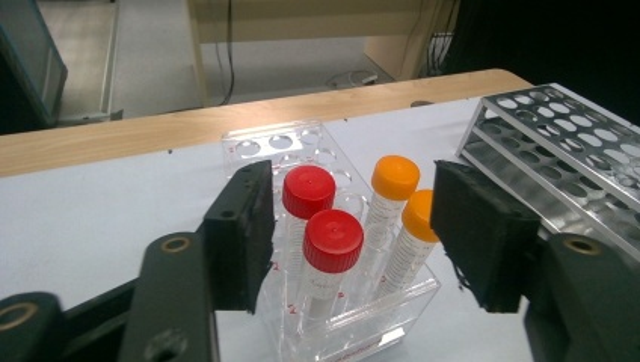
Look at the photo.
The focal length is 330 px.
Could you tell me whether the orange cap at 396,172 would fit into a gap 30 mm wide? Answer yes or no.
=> yes
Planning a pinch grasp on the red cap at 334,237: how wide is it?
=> 19 mm
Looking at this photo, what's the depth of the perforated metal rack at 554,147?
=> 268 mm
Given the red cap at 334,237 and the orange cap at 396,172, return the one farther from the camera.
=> the orange cap
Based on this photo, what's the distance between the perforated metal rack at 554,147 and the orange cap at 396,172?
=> 201 mm
